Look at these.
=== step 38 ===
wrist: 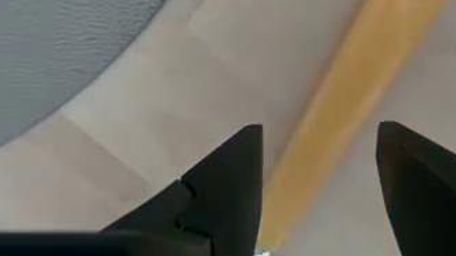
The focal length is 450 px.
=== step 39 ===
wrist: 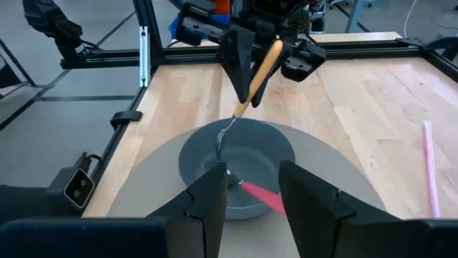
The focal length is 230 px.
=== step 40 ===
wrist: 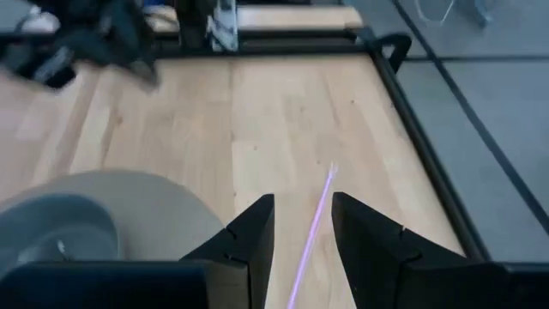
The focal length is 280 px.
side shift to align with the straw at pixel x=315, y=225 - 44 millimetres to the right
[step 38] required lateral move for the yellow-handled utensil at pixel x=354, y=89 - Right
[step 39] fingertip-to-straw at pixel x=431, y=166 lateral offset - 315 millimetres to the right
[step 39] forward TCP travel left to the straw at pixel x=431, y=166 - 230 millimetres
